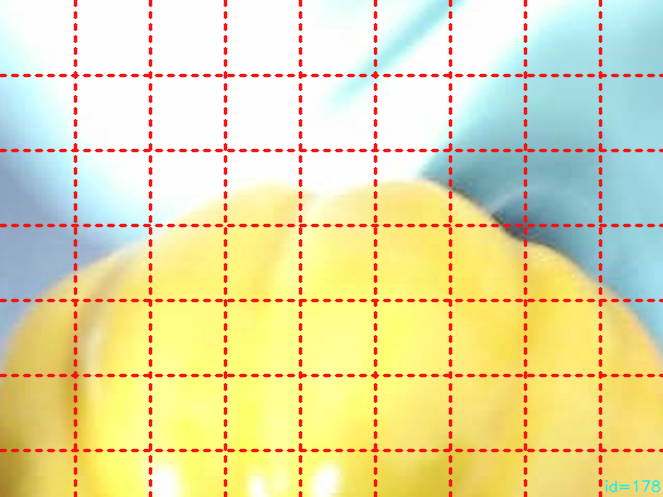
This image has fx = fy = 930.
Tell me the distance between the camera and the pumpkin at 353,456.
8.1 cm

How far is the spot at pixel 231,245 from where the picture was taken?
9.7 cm

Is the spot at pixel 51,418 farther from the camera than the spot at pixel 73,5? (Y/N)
N

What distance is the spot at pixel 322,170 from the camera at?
21.3 cm

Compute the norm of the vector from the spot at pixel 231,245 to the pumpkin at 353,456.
2.7 cm

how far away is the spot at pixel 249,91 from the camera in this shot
18.2 cm

